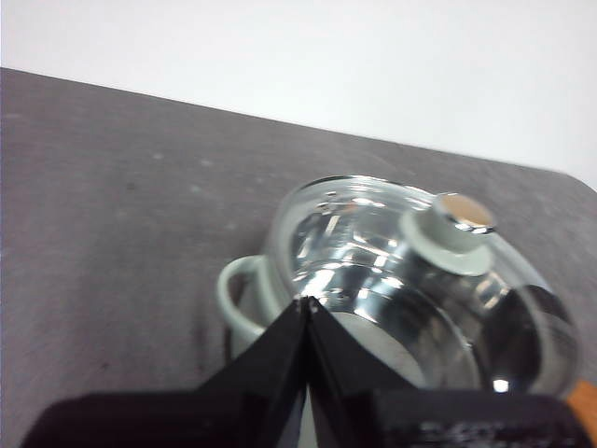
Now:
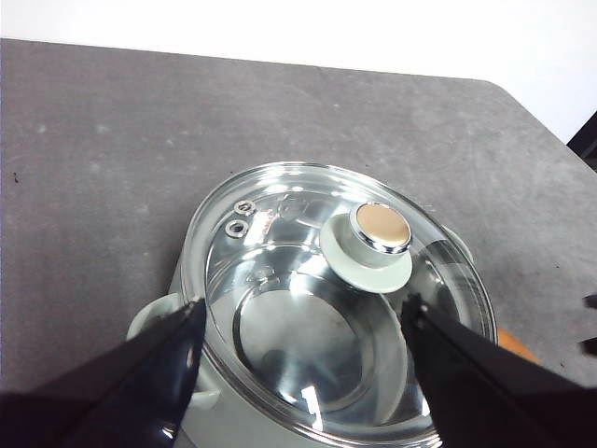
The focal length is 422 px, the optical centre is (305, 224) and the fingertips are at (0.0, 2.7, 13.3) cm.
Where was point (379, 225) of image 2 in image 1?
[464, 212]
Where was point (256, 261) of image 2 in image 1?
[334, 274]
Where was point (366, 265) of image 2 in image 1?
[449, 249]
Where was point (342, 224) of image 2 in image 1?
[426, 216]
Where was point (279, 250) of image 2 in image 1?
[354, 268]
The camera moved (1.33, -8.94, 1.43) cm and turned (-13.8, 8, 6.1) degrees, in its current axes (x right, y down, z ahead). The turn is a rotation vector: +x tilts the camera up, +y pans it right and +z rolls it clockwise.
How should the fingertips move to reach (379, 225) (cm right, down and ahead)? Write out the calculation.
Match in image 1: (464, 212)
Lens distortion: small
With the camera's turn undone = (464, 212) rotated by (13.8, -8, -6.1) degrees = (397, 96)
Shift in y = 96 − 225 = -129 px
Pixels from centre = 96 − 224 = -128 px
Depth = (focal length × move down − pixels from centre × move ahead) / shift = (422 × (-8.94) − (-128) × 1.43) / (-129) = (-3772.68 − (-183.04)) / (-129) = -3589.64 / (-129) = 27.8 cm
Right of the camera = (x − centre x) × depth / focal length = (379 − 305) × 27.8 / 422 = 4.9 cm
Down from the camera = (y − centre y) × depth / focal length = (225 − 224) × 27.8 / 422 = 0.1 cm
Offset = (right, down, depth) − fingertips = (4.9, 0.1, 27.8) − (0.0, 2.7, 13.3) = (4.9, -2.6, 14.5) cm
Would the fingertips close on that exact spot? no
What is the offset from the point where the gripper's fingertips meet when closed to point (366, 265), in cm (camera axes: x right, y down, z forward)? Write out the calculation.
Match in image 1: (449, 249)
Lens distortion: small
With the camera's turn undone = (449, 249) rotated by (13.8, -8, -6.1) degrees = (384, 135)
Shift in y = 135 − 265 = -130 px
Pixels from centre = 135 − 224 = -89 px
Depth = (focal length × move down − pixels from centre × move ahead) / shift = (422 × (-8.94) − (-89) × 1.43) / (-130) = (-3772.68 − (-127.27)) / (-130) = -3645.41 / (-130) = 28.0 cm
Right of the camera = (x − centre x) × depth / focal length = (366 − 305) × 28.0 / 422 = 4.0 cm
Down from the camera = (y − centre y) × depth / focal length = (265 − 224) × 28.0 / 422 = 2.7 cm
Offset = (right, down, depth) − fingertips = (4.0, 2.7, 28.0) − (0.0, 2.7, 13.3) = (4.0, 0.0, 14.7) cm
Would the fingertips close on that exact spot? no
